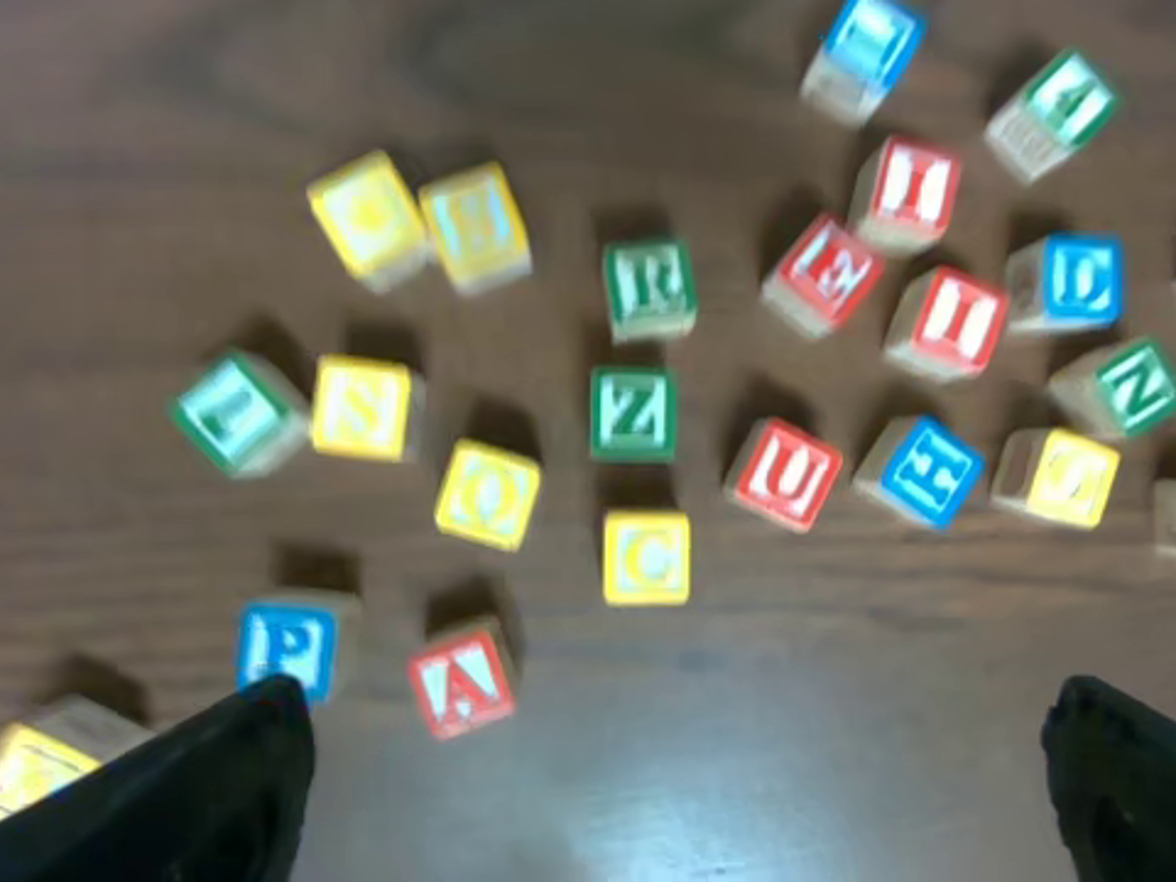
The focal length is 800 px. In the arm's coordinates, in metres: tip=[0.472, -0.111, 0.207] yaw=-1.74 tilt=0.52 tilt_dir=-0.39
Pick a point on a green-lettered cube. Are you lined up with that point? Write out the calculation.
Green-lettered cube: at (630, 393)
Spot straight below the gripper: (602, 566)
Error right in the image ≈ 0.009 m
Error up in the image ≈ 0.060 m
Image right, in the arm's axes = (cos(yaw), sin(yaw)) = (cos(-1.74), sin(-1.74)) = (-0.168, -0.986)
Image up, in the arm's axes = (-sin(yaw), cos(yaw)) = (0.986, -0.168)
Move = error right × image right + error up × image up = 0.009 × (-0.168, -0.986) + 0.060 × (0.986, -0.168) = (0.058, -0.019) m
New position = tip + move = (0.472, -0.111) + (0.058, -0.019) = (0.530, -0.130) m
Length of the move = √(0.058² + (-0.019)²) = 0.061 m
Lined up (within 0.02 m)? 0.061 ≥ 0.02, so no
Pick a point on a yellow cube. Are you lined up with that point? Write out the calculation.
Yellow cube: at (648, 535)
Spot straight below the gripper: (602, 566)
Error right in the image ≈ 0.015 m
Error up in the image ≈ 0.011 m
Image right, in the arm's axes = (cos(yaw), sin(yaw)) = (cos(-1.74), sin(-1.74)) = (-0.168, -0.986)
Image up, in the arm's axes = (-sin(yaw), cos(yaw)) = (0.986, -0.168)
Move = error right × image right + error up × image up = 0.015 × (-0.168, -0.986) + 0.011 × (0.986, -0.168) = (0.008, -0.017) m
New position = tip + move = (0.472, -0.111) + (0.008, -0.017) = (0.480, -0.128) m
Length of the move = √(0.008² + (-0.017)²) = 0.019 m
Lined up (within 0.02 m)? 0.019 < 0.02, so yes
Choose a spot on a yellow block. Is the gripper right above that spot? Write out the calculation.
Yellow block: at (1076, 466)
Spot straight below the gripper: (602, 566)
Error right in the image ≈ 0.174 m
Error up in the image ≈ 0.037 m
Image right, in the arm's axes = (cos(yaw), sin(yaw)) = (cos(-1.74), sin(-1.74)) = (-0.168, -0.986)
Image up, in the arm's axes = (-sin(yaw), cos(yaw)) = (0.986, -0.168)
Move = error right × image right + error up × image up = 0.174 × (-0.168, -0.986) + 0.037 × (0.986, -0.168) = (0.007, -0.178) m
New position = tip + move = (0.472, -0.111) + (0.007, -0.178) = (0.479, -0.289) m
Length of the move = √(0.007² + (-0.178)²) = 0.178 m
Lined up (within 0.02 m)? 0.178 ≥ 0.02, so no
